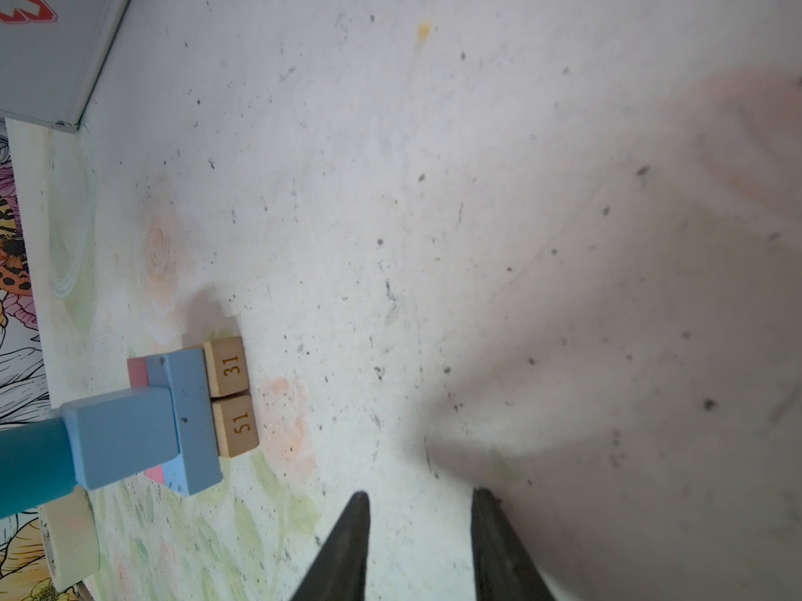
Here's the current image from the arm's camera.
How much lateral travel brings the tool tip in line with the blue slab at (174, 370) in millimetres? Count right as positive. Answer: -106
Side offset from my fingertips to the teal cylinder at (24, 474) in millimetres? Positive means right. Answer: -144
Quick check: fingertips to the teal cylinder at (24, 474), along the approach axis, how far in millimetres? Answer: 26
